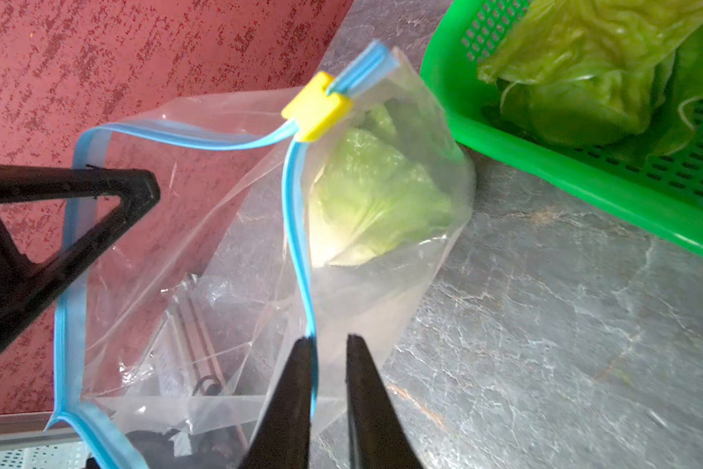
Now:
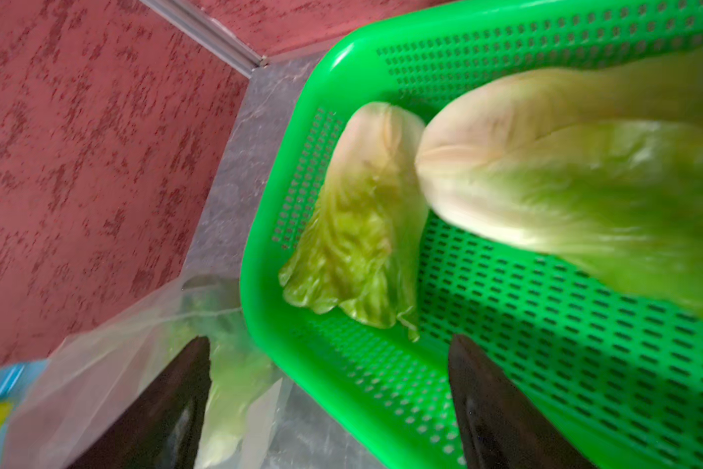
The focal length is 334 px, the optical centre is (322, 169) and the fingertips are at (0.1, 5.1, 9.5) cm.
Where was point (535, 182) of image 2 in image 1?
out of view
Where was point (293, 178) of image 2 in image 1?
out of view
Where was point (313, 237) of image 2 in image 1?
[554, 15]
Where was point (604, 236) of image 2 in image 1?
out of view
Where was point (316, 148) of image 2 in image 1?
out of view
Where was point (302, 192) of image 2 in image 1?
out of view
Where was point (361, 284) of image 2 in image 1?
[642, 58]
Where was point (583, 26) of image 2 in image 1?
out of view
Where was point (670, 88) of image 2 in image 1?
out of view
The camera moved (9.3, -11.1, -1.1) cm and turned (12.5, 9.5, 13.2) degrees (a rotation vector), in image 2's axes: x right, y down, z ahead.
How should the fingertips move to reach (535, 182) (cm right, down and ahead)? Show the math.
Same point in image 1: out of view, so can't triangulate
Estimated depth: about 17.5 cm
Right of the camera = (x - centre x) * depth / focal length = (535 - 322) * 17.5 / 334 = 11.2 cm
Down from the camera = (y - centre y) * depth / focal length = (182 - 169) * 17.5 / 334 = 0.7 cm
From the fingertips = (right, down, depth) - fingertips = (11.2, 0.7, 17.5) - (0.1, 5.1, 9.5) = (11.1, -4.4, 8.0) cm
Would the fingertips close on that exact spot? no
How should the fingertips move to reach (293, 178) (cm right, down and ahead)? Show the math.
Same point in image 1: out of view, so can't triangulate
Estimated depth: about 31.6 cm
Right of the camera = (x - centre x) * depth / focal length = (293 - 322) * 31.6 / 334 = -2.7 cm
Down from the camera = (y - centre y) * depth / focal length = (178 - 169) * 31.6 / 334 = 0.9 cm
From the fingertips = (right, down, depth) - fingertips = (-2.7, 0.9, 31.6) - (0.1, 5.1, 9.5) = (-2.8, -4.2, 22.1) cm
Would the fingertips close on that exact spot? no
